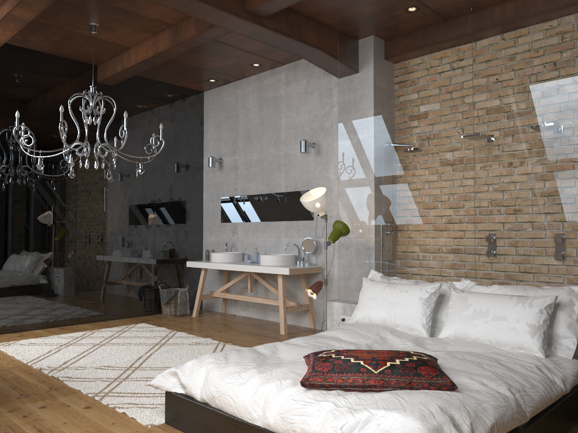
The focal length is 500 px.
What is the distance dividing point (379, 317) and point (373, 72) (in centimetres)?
234

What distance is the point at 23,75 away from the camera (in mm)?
5937

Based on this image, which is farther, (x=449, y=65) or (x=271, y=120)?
(x=271, y=120)

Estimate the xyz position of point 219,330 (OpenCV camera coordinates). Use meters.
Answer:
(-0.83, 1.36, 5.97)

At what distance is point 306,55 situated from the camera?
538 centimetres

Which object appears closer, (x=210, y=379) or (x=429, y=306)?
(x=210, y=379)

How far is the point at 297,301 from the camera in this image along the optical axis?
6283mm

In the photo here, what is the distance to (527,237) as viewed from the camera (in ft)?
12.4

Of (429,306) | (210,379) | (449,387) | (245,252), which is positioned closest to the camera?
(449,387)

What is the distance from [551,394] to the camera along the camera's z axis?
8.69 ft

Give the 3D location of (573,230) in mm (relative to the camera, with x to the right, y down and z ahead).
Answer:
(2017, 98, 3552)

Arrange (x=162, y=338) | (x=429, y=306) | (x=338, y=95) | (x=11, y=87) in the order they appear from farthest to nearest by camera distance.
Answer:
(x=11, y=87), (x=162, y=338), (x=338, y=95), (x=429, y=306)

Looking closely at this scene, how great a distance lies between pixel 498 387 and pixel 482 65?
8.67ft

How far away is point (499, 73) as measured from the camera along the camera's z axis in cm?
395

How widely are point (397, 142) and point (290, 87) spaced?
2.34 metres

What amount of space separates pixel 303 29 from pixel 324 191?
1713 mm

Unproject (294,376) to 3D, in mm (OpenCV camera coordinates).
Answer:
(28, 831, 2600)

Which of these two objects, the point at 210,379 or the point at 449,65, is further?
the point at 449,65

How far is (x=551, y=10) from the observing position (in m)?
3.69

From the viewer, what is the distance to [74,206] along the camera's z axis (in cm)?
632

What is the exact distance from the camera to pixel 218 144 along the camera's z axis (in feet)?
24.6

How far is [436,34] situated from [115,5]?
3046 mm

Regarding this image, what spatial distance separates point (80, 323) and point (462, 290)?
4.80 metres
